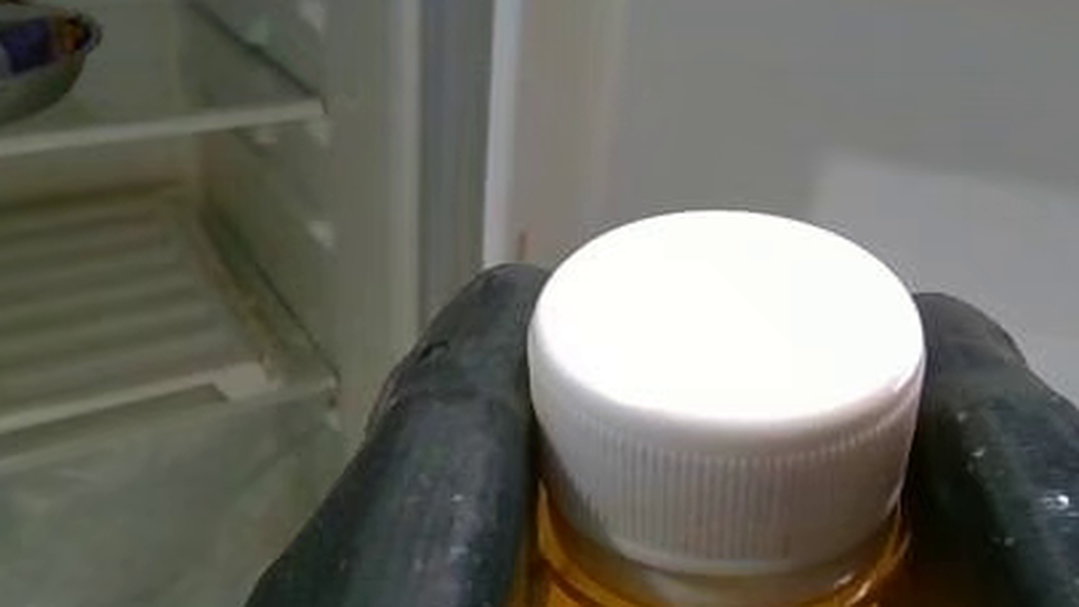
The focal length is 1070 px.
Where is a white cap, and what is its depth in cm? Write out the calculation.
Position in the image: (723, 355)
Edge pixels: (536, 412), (915, 412)
Size in the image = 915 - 536 = 379 px
Actual size: about 2.6 cm
Depth = focal length * actual size / size in the image = 1070 * 2.6 / 379 = 7.3 cm
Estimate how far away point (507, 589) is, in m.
0.06
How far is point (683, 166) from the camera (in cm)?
44.9
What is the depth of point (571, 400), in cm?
7.0
